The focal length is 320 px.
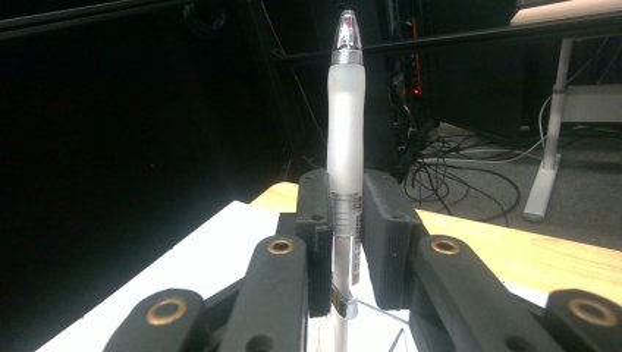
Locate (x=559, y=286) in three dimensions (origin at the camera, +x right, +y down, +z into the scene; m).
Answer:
(0.231, 0.103, 0.293)

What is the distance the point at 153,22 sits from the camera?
0.968 meters

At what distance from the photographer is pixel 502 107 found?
1.509 metres

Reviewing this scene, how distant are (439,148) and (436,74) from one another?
1.410ft

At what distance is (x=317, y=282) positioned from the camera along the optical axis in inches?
2.84

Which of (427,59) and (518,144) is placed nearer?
(518,144)

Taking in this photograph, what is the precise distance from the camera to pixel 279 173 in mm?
1436

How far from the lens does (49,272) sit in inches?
32.85

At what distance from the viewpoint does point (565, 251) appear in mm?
325

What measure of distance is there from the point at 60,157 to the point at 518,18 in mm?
1360

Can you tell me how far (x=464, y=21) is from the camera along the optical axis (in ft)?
4.755

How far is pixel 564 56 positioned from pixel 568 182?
1.796ft

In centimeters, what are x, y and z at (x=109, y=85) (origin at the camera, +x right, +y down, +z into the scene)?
(-57.1, -25.5, 89.7)

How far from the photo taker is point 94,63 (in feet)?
2.840

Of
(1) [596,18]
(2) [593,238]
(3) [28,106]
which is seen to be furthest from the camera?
(2) [593,238]

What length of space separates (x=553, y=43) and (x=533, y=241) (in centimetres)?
134.5

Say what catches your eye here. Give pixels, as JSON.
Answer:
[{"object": "upright pen", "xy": [345, 147]}]

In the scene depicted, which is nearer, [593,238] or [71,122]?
[71,122]
